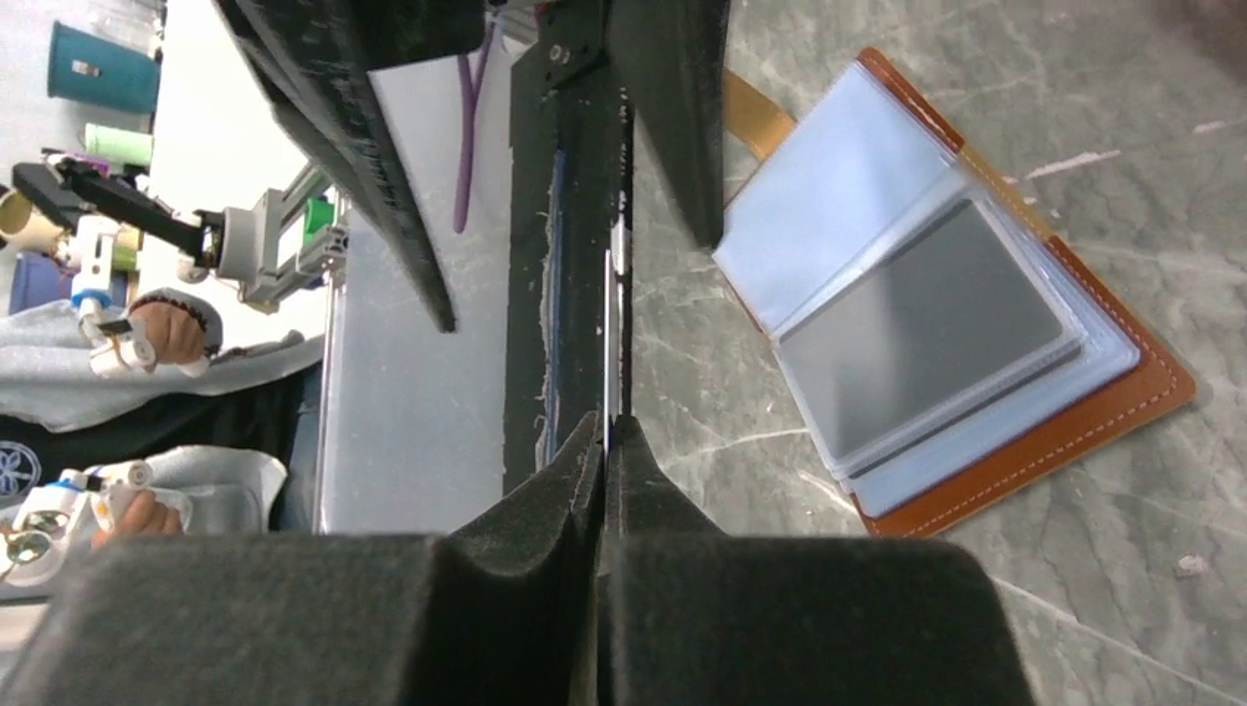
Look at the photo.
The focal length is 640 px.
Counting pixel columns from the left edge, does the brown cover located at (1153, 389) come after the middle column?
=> yes
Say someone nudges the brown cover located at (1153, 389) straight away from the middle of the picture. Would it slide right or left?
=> right
